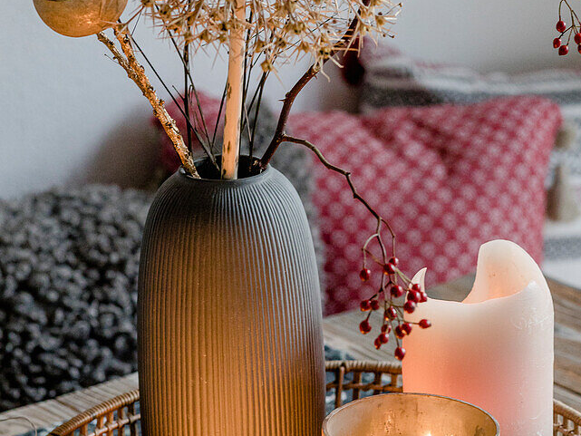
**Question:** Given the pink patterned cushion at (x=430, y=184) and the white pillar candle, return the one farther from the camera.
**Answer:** the pink patterned cushion

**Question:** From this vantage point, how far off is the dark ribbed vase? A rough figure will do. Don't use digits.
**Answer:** one hundred one centimetres

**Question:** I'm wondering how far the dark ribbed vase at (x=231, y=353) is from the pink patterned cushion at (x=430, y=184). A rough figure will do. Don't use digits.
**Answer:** one hundred eight centimetres

